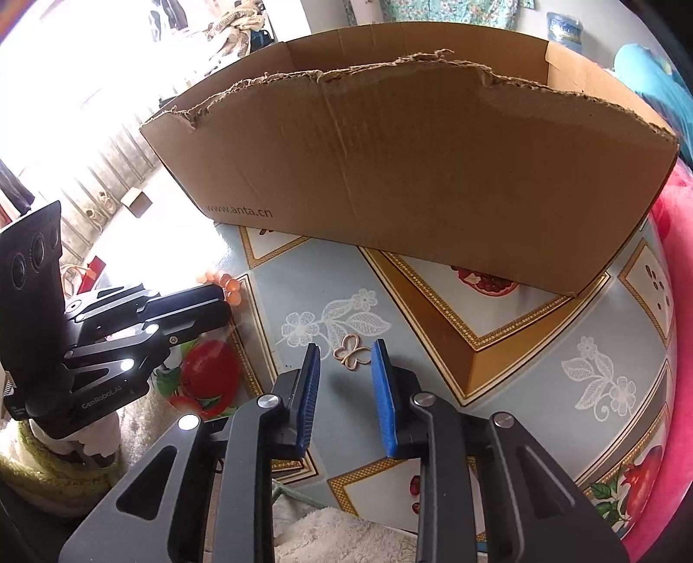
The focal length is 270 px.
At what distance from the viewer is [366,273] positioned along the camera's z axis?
155 mm

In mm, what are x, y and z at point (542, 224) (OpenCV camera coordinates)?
(84, -26, 88)

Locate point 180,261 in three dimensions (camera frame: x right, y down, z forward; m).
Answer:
(-0.146, -0.022, 0.206)

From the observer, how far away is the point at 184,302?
0.486ft

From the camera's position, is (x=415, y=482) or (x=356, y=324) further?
(x=356, y=324)

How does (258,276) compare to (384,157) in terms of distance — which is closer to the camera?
(384,157)

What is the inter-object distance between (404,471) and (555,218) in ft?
0.419

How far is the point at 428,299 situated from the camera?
13.8 centimetres

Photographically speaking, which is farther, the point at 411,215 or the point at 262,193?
the point at 262,193

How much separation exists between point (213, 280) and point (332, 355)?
106 mm

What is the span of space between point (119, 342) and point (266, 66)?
28.5 centimetres

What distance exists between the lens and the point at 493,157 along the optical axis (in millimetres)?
75

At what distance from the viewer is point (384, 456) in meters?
0.102

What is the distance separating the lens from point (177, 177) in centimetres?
17.1

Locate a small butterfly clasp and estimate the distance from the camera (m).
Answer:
[352,354], 0.132 m

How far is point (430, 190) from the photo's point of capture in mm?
103

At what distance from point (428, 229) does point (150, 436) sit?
0.221m

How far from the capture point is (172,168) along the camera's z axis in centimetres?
16.1
